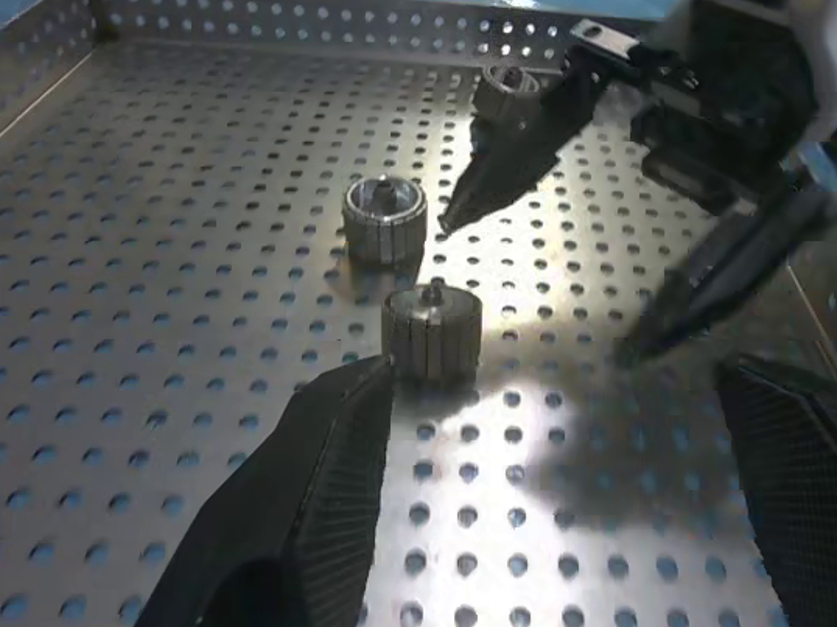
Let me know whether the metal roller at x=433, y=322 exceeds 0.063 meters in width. No
